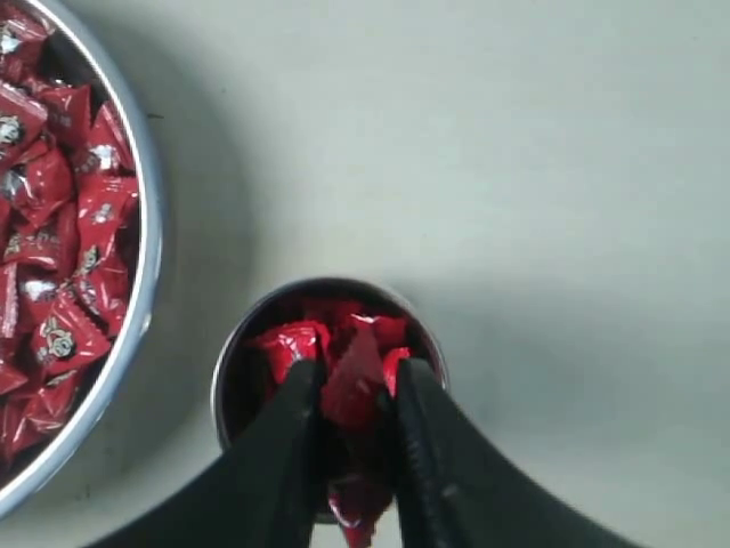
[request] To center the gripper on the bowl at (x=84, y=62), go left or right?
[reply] For alignment with the bowl at (x=84, y=62), the direction of travel is left.
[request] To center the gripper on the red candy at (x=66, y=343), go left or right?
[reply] For alignment with the red candy at (x=66, y=343), the direction of travel is left.
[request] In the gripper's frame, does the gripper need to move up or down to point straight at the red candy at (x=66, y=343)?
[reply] In the end effector's frame, pointing straight at the red candy at (x=66, y=343) requires the gripper to move down.
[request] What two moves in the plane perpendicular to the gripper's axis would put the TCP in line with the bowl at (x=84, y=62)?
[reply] The sideways and vertical offset from the gripper's axis to the bowl at (x=84, y=62) is 10.3 centimeters to the left and 6.4 centimeters up.
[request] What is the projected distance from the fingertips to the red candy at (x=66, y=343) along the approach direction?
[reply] For the fingertips to be even with the red candy at (x=66, y=343), the arm must advance 8.6 centimeters.
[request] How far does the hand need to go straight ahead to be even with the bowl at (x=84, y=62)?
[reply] Measured along the approach axis, the fingertips are short of the bowl at (x=84, y=62) by 12.6 centimeters.
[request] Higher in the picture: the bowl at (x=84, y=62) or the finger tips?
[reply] The bowl at (x=84, y=62) is higher in the picture.
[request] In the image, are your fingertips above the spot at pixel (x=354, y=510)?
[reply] Yes.
